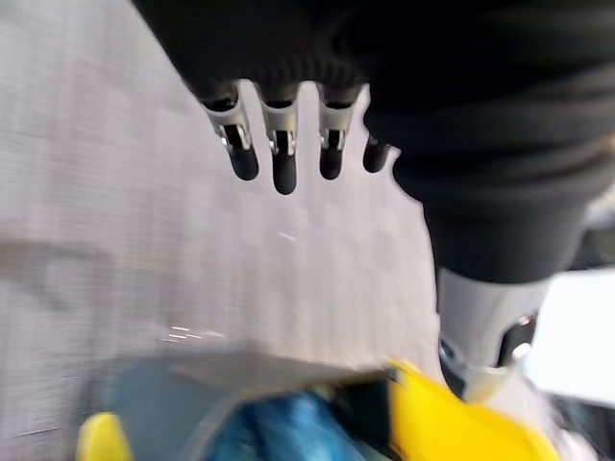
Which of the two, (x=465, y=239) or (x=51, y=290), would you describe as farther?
(x=51, y=290)

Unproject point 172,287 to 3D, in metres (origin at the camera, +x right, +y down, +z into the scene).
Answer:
(-0.290, 0.097, 0.582)

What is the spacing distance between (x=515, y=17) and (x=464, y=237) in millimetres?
47

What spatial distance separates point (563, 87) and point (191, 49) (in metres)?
0.068

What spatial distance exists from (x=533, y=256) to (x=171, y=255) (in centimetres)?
62.4

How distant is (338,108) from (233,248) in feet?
1.943

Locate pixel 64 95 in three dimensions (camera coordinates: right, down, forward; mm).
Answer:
(-435, -248, 498)

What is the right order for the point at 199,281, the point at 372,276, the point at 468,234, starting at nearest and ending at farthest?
the point at 468,234 → the point at 199,281 → the point at 372,276

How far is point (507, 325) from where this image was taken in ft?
0.366

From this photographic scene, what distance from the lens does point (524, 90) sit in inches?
1.75

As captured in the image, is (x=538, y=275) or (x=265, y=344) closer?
(x=538, y=275)

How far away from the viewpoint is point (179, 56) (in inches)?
2.56

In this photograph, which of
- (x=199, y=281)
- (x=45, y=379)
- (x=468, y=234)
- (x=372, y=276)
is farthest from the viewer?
(x=372, y=276)

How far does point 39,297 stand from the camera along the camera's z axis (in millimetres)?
446

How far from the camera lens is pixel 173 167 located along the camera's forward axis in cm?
61.1

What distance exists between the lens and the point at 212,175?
0.671 meters

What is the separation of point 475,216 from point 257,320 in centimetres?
70.2

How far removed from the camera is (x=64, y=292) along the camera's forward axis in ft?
1.534

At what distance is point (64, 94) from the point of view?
0.498 meters

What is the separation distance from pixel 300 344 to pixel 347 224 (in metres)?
0.428

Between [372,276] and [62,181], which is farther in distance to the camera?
[372,276]

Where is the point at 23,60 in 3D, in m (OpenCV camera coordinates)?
(-0.479, -0.290, 0.462)

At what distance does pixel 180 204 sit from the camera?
61.2cm
